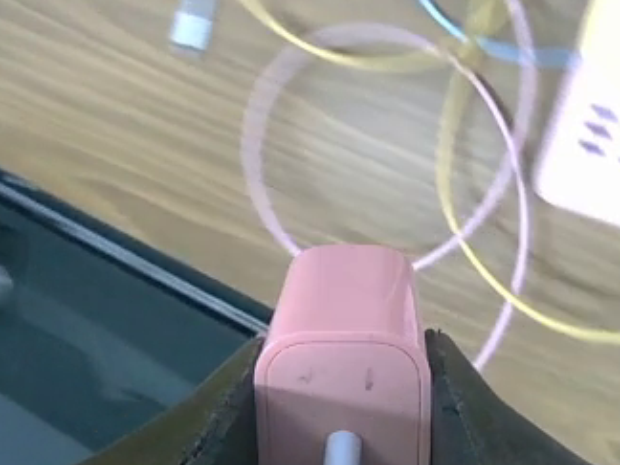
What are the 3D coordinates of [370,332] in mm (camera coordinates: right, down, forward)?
(10, 15, 117)

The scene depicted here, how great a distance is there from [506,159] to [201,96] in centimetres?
14.7

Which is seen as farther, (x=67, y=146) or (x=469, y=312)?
(x=67, y=146)

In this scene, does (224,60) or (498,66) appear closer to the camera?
(498,66)

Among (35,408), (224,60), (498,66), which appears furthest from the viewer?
(35,408)

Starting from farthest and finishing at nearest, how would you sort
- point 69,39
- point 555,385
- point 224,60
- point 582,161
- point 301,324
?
point 69,39 → point 224,60 → point 555,385 → point 582,161 → point 301,324

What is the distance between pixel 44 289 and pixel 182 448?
0.384m

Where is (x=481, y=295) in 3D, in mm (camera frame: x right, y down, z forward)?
(73, 27, 316)

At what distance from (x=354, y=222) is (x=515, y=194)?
0.075 meters

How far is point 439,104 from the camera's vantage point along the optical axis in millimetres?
303

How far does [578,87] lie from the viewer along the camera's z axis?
0.798 ft

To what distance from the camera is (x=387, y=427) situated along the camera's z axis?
0.384ft

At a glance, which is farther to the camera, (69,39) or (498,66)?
(69,39)

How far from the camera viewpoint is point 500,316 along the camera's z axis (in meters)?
0.314

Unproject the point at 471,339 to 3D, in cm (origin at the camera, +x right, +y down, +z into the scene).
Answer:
(7.1, 4.7, 32.3)

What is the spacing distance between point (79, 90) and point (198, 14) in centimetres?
8.6

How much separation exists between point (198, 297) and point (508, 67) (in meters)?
0.197

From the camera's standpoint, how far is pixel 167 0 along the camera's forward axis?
0.355 meters

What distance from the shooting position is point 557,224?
0.955 feet

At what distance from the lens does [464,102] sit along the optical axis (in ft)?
0.975

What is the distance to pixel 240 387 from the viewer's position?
0.114 m

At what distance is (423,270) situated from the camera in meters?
0.326

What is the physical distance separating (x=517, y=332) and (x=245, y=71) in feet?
0.542
